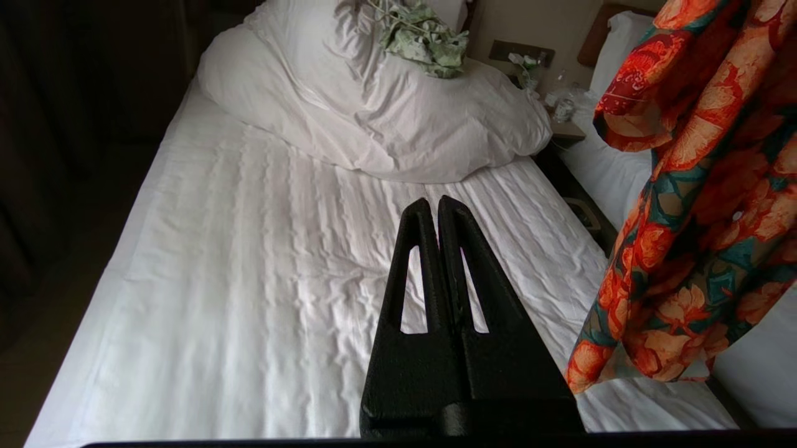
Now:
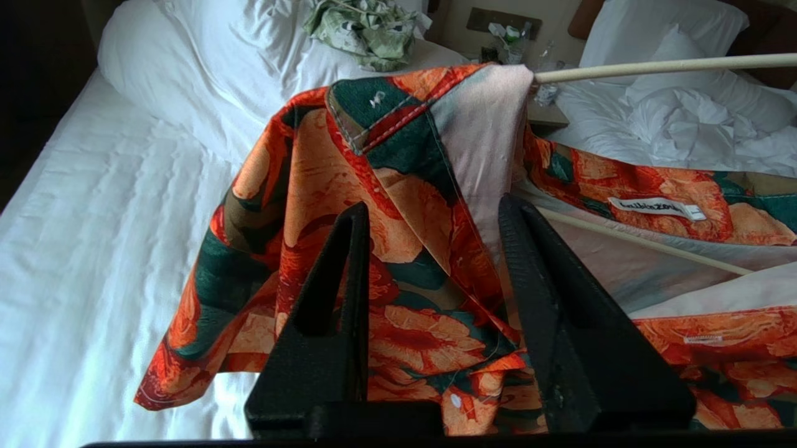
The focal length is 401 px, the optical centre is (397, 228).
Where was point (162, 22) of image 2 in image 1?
[258, 44]
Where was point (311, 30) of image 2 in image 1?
[386, 45]
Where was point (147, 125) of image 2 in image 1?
[240, 129]
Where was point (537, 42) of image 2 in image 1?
[551, 70]
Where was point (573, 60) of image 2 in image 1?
[584, 85]
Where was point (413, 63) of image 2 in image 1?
[466, 73]
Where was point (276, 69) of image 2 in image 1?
[359, 75]
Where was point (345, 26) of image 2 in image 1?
[417, 40]
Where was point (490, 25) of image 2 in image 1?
[510, 55]
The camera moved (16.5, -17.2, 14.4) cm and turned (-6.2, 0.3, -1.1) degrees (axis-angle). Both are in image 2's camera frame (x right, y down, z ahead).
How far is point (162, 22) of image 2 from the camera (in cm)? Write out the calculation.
Match in image 1: (258, 44)
Lens distortion: small
Without the rotation = (258, 44) rotated by (6.2, -0.3, 1.1) degrees = (252, -15)
Shift in x = 252 - 162 = 90 px
Pixels from centre = 252 - 397 = -145 px
Depth = (focal length · move right - pixels from centre · move ahead) / shift = (401 · 16.5 - (-145) · 14.4) / 90 = (6616.5 - (-2088)) / 90 = 8704.5 / 90 = 96.7 cm
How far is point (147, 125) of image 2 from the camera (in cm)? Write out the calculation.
Match in image 1: (240, 129)
Lens distortion: small
Without the rotation = (240, 129) rotated by (6.2, -0.3, 1.1) degrees = (235, 78)
Shift in x = 235 - 147 = 88 px
Pixels from centre = 235 - 397 = -162 px
Depth = (focal length · move right - pixels from centre · move ahead) / shift = (401 · 16.5 - (-162) · 14.4) / 88 = (6616.5 - (-2332.8)) / 88 = 8949.3 / 88 = 101.7 cm
